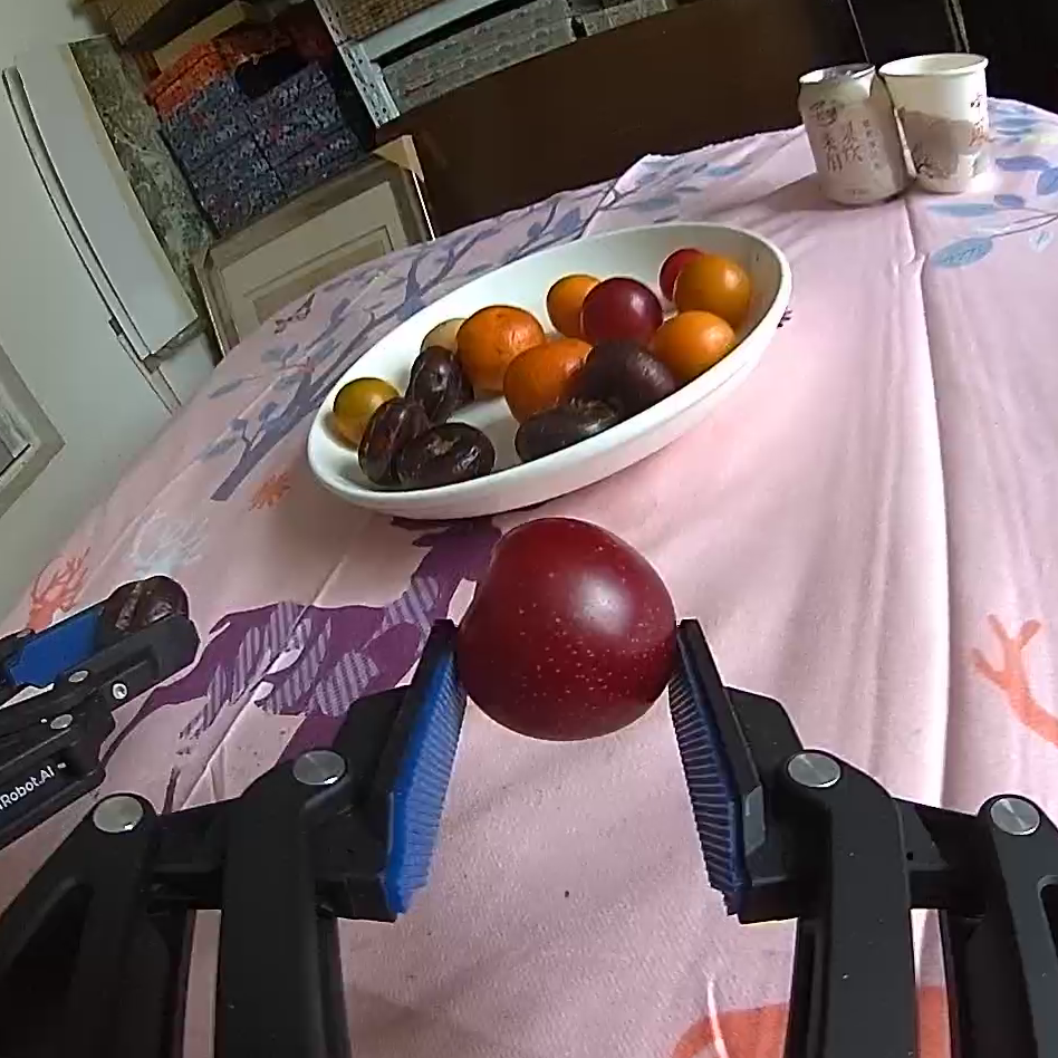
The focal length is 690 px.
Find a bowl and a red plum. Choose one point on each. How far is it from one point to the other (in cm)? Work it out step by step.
Bowl: pixel (744, 348), depth: about 24.9 cm
Red plum: pixel (568, 627), depth: about 10.4 cm
Difference in the image plane: about 9.5 cm
Depth difference = 24.9 - 10.4 = 14.5 cm
Total distance = sqrt(difference in the image plane^2 + depth difference^2) = sqrt(9.5^2 + 14.5^2) = 17.3 cm
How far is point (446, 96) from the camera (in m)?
1.17
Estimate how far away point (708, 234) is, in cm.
37.6
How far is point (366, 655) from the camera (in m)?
0.25
